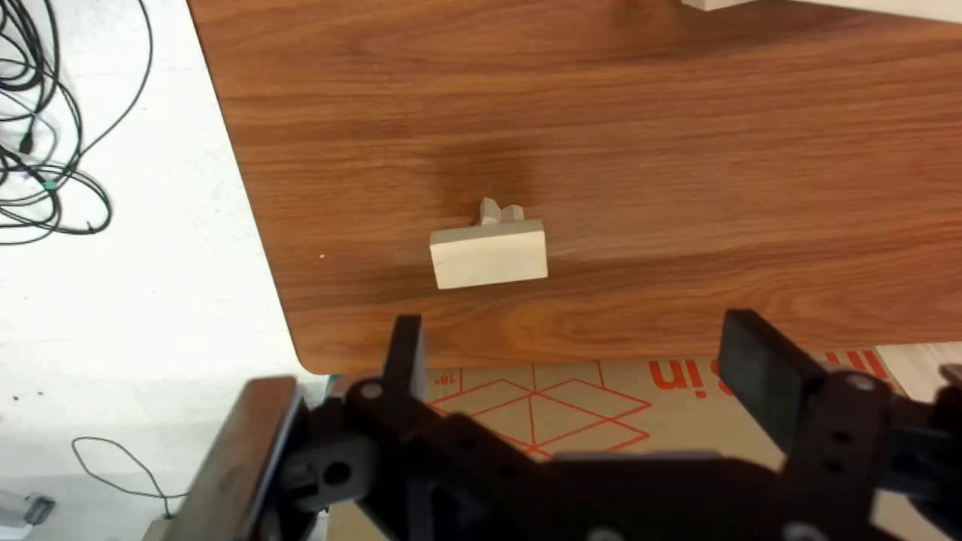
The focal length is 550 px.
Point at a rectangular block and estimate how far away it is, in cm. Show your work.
Pixel: (489, 254)
Opposite edges: (433, 261), (546, 247)
Span in pixels = sqrt((546 - 433)^2 + (261 - 247)^2) = 114 px
Actual span: about 5.8 cm
Depth = focal length * actual span / span in pixels = 550 * 5.8 / 114 = 28.0 cm
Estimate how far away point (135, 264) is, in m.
1.233
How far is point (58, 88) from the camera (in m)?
1.032
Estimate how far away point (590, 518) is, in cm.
7.2
